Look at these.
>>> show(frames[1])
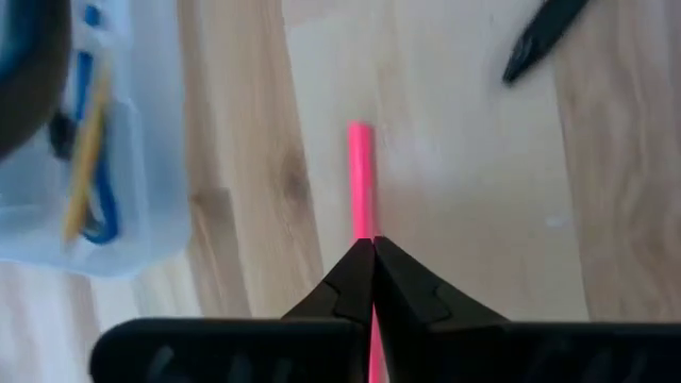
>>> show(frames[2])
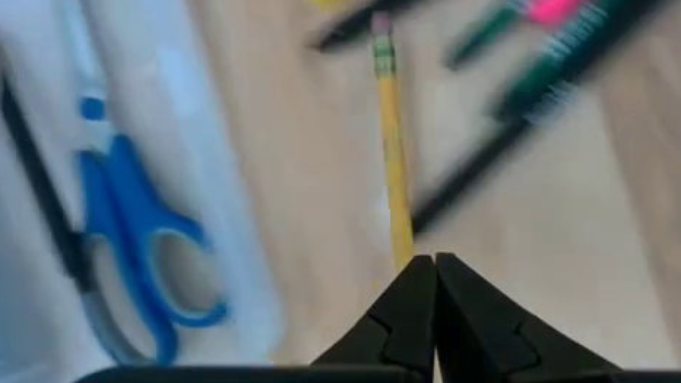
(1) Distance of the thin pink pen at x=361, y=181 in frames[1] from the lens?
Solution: Approx. 12.4 centimetres
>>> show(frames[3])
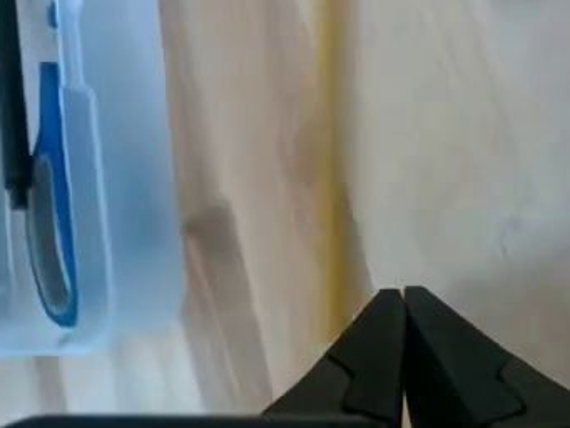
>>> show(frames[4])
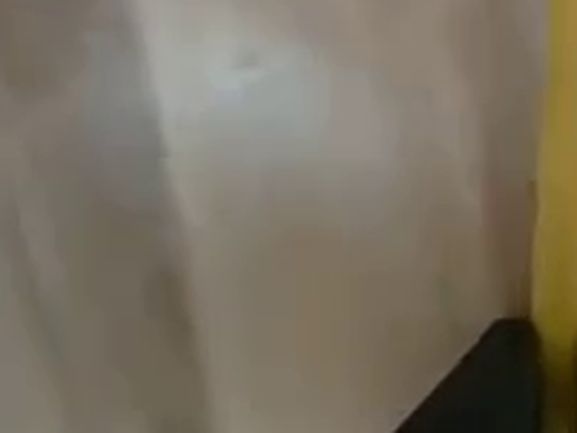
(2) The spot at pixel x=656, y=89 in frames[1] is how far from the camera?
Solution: Approx. 8.8 centimetres
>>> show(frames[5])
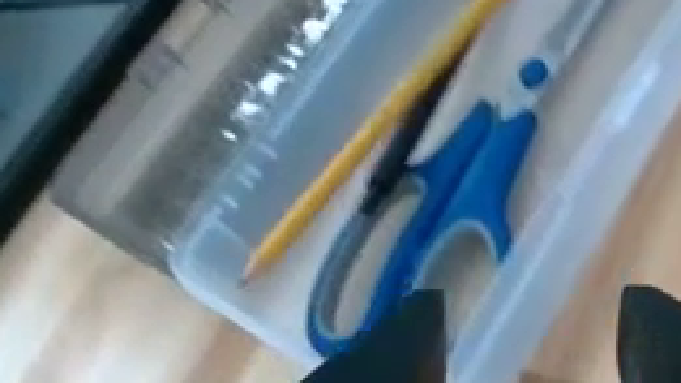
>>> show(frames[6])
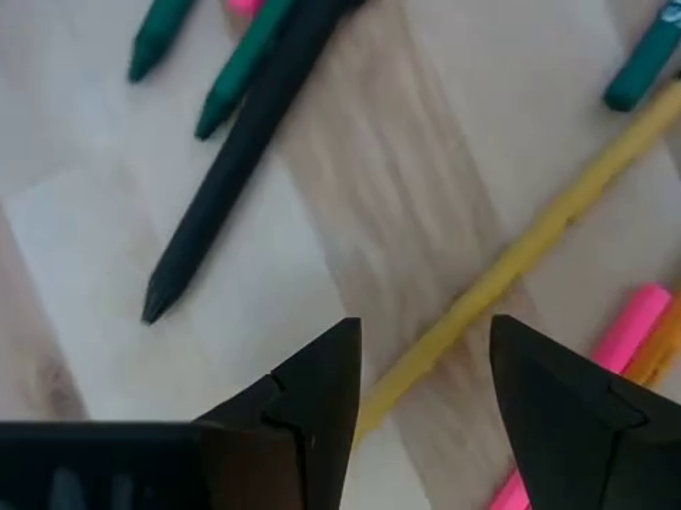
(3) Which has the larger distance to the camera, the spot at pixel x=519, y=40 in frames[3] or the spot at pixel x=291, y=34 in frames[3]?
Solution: The spot at pixel x=291, y=34 in frames[3]
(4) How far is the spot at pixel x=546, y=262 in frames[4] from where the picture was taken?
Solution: Approx. 9.5 centimetres
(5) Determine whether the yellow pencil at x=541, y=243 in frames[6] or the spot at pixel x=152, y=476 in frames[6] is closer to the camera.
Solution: The spot at pixel x=152, y=476 in frames[6]
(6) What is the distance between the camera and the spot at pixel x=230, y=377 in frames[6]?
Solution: Approx. 13.3 centimetres
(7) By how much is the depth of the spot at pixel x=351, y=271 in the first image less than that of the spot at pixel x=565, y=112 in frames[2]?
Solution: 7.6 centimetres
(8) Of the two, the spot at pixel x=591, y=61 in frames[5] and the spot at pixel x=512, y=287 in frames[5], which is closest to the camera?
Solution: The spot at pixel x=512, y=287 in frames[5]
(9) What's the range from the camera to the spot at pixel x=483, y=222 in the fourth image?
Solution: Approx. 9.9 centimetres
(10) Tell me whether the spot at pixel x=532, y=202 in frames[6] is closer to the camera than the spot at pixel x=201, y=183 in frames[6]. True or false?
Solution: True
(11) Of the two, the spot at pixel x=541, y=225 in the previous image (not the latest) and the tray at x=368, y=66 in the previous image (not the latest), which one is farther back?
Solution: The tray at x=368, y=66 in the previous image (not the latest)
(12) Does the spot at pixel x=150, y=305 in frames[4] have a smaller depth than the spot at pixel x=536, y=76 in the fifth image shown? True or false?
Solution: True
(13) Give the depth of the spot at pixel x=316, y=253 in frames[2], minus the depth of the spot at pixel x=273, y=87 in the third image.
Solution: 4.0 centimetres
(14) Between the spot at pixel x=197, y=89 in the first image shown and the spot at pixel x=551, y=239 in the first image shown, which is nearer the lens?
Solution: The spot at pixel x=551, y=239 in the first image shown
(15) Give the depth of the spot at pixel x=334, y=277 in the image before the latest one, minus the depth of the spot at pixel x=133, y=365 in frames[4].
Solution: 16.4 centimetres
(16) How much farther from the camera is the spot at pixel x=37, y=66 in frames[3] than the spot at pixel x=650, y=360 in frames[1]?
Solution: 20.1 centimetres
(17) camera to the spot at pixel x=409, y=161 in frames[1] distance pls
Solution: Approx. 11.9 centimetres
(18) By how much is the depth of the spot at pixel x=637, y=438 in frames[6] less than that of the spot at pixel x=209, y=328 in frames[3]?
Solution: 12.2 centimetres
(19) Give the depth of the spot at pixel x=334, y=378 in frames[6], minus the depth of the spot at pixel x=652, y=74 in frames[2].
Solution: -6.9 centimetres
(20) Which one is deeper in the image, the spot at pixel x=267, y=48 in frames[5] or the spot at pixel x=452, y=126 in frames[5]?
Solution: The spot at pixel x=267, y=48 in frames[5]
